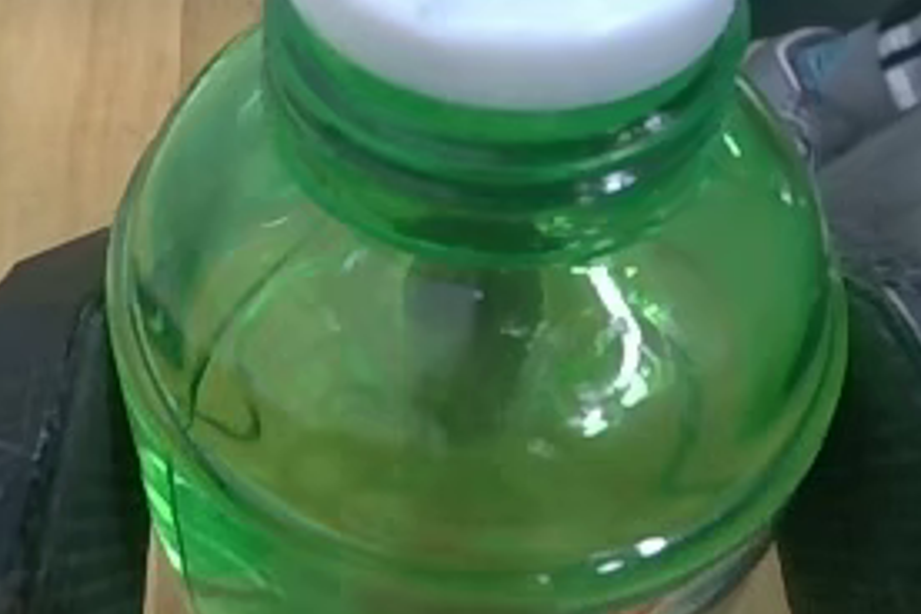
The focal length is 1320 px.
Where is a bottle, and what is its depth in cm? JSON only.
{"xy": [478, 301], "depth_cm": 6.6}
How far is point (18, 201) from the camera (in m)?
0.211
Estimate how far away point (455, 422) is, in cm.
6.7
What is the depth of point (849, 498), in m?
0.076
